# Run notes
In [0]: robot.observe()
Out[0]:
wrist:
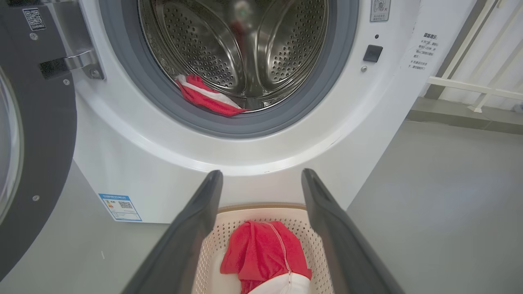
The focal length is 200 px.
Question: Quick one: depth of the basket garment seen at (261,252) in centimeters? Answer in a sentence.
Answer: As far as I can tell, the basket garment seen at (261,252) is 40.9 centimetres from the camera.

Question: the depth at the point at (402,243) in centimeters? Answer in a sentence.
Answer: The point at (402,243) has a depth from the camera of 61.3 centimetres.

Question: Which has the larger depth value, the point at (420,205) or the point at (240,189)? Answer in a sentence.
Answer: Of the point at (420,205) and the point at (240,189), the one with the larger depth is the point at (420,205).

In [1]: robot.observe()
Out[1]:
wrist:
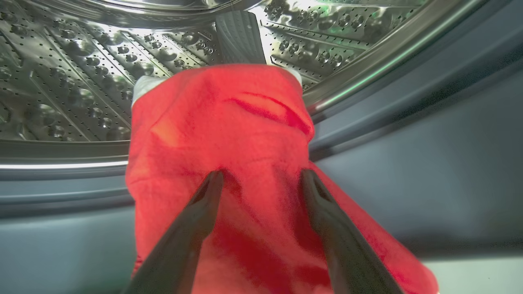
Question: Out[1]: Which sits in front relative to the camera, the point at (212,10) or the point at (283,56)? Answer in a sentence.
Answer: Of the point at (212,10) and the point at (283,56), the camera is closer to the point at (283,56).

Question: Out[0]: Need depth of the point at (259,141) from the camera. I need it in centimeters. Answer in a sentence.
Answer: From where the picture was taken, the point at (259,141) is about 39.5 centimetres away.

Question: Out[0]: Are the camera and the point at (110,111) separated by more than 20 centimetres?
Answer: yes

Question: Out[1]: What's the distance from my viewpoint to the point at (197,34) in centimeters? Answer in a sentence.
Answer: As far as I can tell, the point at (197,34) is 31.9 centimetres from the camera.

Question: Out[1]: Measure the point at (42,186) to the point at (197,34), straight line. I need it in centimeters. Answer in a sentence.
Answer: The segment joining the point at (42,186) and the point at (197,34) has a length of 29.7 centimetres.

